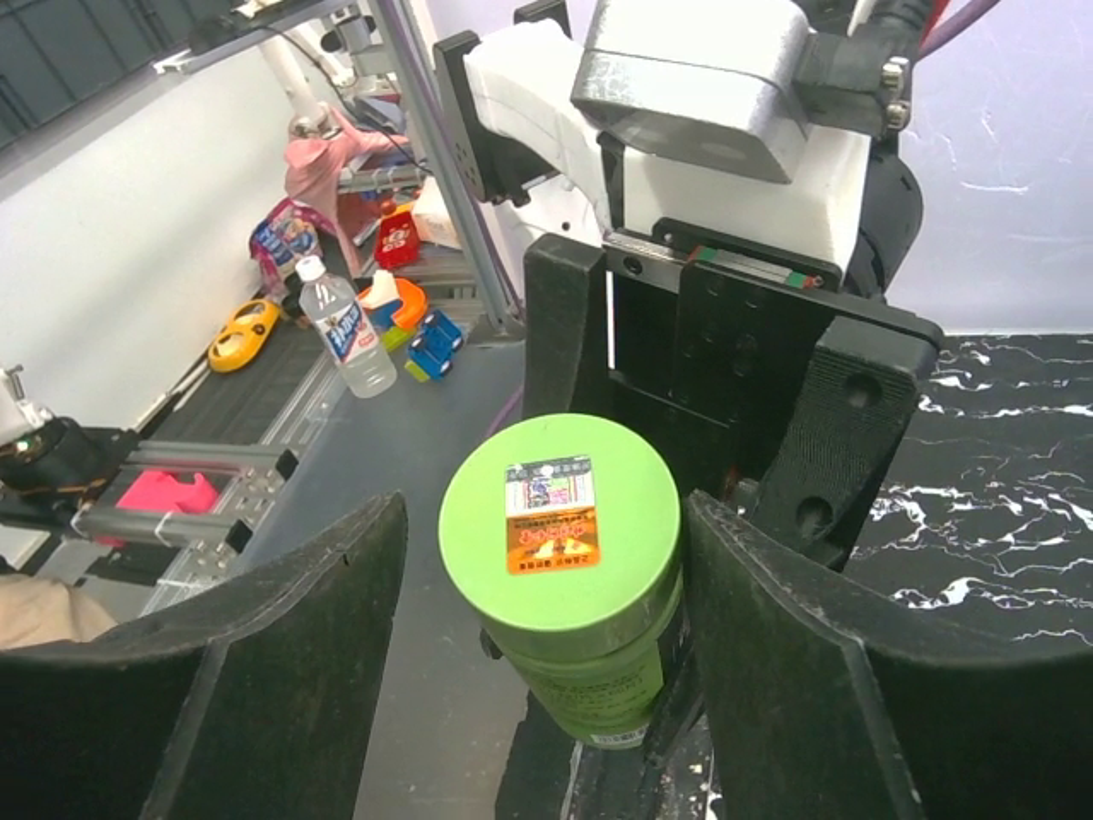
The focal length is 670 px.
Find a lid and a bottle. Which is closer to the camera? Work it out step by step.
Lid: pixel (567, 581), depth ≈ 12.5 cm
Bottle: pixel (328, 299), depth ≈ 80.9 cm
Depths: 12.5 < 80.9
Answer: lid
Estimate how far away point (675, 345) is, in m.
0.18
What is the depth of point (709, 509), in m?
0.13
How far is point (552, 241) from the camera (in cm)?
17.6
